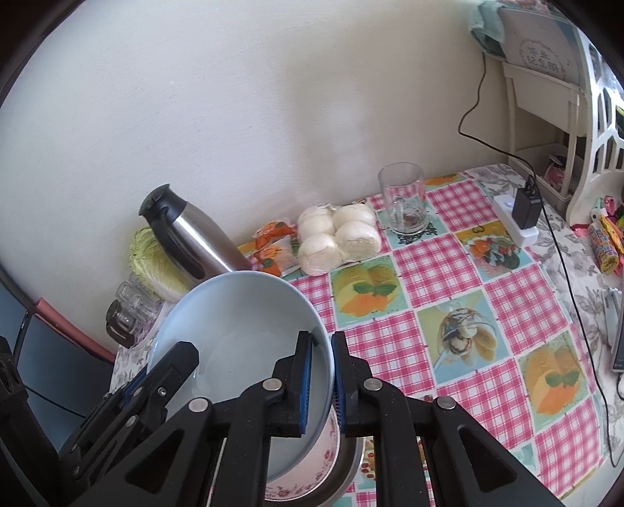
How much farther into the scene does the spot at pixel (231, 319) lie than the spot at pixel (276, 394)? No need to be exact. Reply in plain English.

Along the optical axis, the spot at pixel (231, 319) is offset behind the spot at pixel (276, 394) by 8 centimeters.

How much farther into the scene does the spot at pixel (402, 314) lie than the spot at pixel (235, 415)? No need to be exact. Reply in plain English.

Along the optical axis, the spot at pixel (402, 314) is offset behind the spot at pixel (235, 415) by 28 centimeters.

How much farther into the scene does the spot at pixel (305, 363) lie than the spot at pixel (405, 407)? No need to be exact. Reply in plain English.

Along the optical axis, the spot at pixel (305, 363) is offset behind the spot at pixel (405, 407) by 3 centimeters.

Is the spot at pixel (210, 176) less than 32 centimeters from the camera? Answer yes or no.

No.

Can you measure the spot at pixel (402, 314) to the spot at pixel (210, 176)? No need to be exact. Reply in plain English.

Straight-line distance, the spot at pixel (402, 314) to the spot at pixel (210, 176): 50 centimeters.

